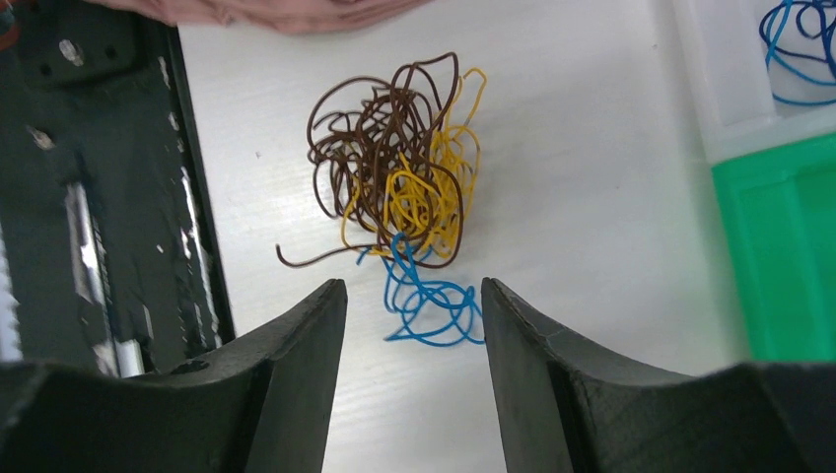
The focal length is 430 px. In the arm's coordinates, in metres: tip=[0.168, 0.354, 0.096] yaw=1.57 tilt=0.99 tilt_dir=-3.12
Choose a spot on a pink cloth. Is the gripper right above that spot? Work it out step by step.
Pink cloth: at (303, 20)
Spot straight below the gripper: (418, 284)
Error right in the picture ≈ -0.064 m
Error up in the picture ≈ 0.144 m
Picture right, in the arm's axes = (cos(yaw), sin(yaw)) = (cos(1.57), sin(1.57)) = (0.001, 1.000)
Picture up, in the arm's axes = (-sin(yaw), cos(yaw)) = (-1.000, 0.001)
Move = error right · picture right + error up · picture up = -0.064 · (0.001, 1.000) + 0.144 · (-1.000, 0.001) = (-0.144, -0.064) m
New position = tip + move = (0.168, 0.354) + (-0.144, -0.064) = (0.024, 0.290) m
Length of the move = √((-0.144)² + (-0.064)²) = 0.158 m
Lined up (within 0.02 m)? 0.158 ≥ 0.02, so no
